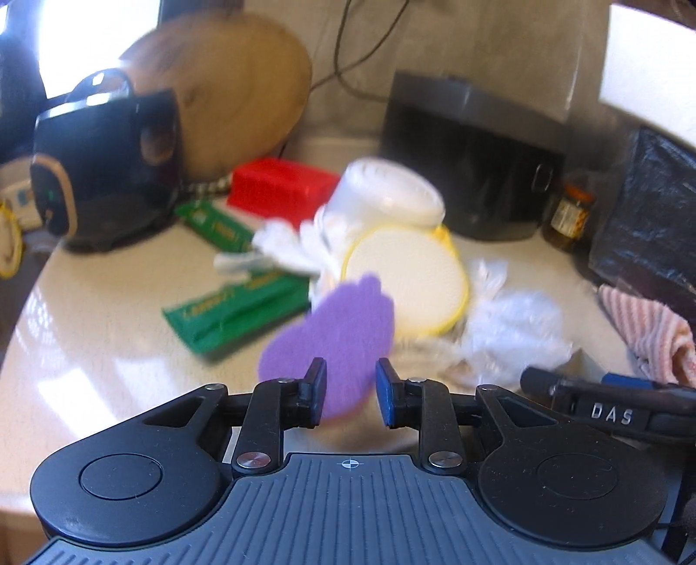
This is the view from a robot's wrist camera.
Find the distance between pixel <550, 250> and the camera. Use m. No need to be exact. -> It's about 0.49m away.
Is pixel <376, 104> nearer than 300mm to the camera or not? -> no
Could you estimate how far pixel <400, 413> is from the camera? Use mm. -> Close to 100mm.
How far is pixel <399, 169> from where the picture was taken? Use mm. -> About 341mm.
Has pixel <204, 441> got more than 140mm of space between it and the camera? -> no
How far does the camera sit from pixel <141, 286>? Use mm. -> 281mm, roughly.
